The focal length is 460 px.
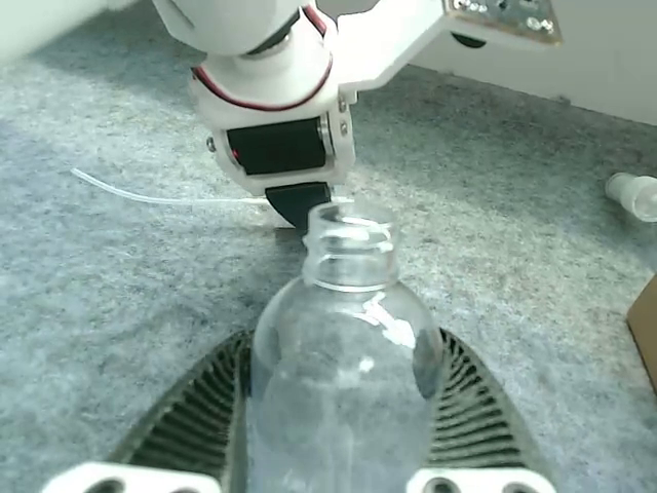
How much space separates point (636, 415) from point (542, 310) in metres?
0.057

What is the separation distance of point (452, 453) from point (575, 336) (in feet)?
0.510

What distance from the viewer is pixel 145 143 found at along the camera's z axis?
0.963 feet

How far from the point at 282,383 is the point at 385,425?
0.025m

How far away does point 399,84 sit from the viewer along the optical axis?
37.4 centimetres

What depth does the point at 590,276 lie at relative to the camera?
0.242 m

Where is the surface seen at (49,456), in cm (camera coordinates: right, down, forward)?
(-10.1, 7.2, 16.0)

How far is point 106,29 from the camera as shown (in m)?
0.405

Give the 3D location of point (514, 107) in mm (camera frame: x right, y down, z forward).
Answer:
(136, -109, 363)

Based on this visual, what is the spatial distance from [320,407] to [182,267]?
14.2 cm

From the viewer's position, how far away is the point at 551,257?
0.250m

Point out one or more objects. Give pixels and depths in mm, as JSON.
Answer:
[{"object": "bottle", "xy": [345, 401], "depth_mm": 105}]

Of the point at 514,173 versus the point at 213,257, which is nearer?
the point at 213,257

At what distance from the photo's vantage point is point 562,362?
8.05 inches

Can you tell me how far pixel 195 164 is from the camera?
0.925ft

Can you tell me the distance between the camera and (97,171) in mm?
270

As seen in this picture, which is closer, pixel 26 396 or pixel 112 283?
pixel 26 396

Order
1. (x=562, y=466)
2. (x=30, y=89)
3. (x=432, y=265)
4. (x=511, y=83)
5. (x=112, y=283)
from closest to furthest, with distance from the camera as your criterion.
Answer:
(x=562, y=466) < (x=112, y=283) < (x=432, y=265) < (x=30, y=89) < (x=511, y=83)
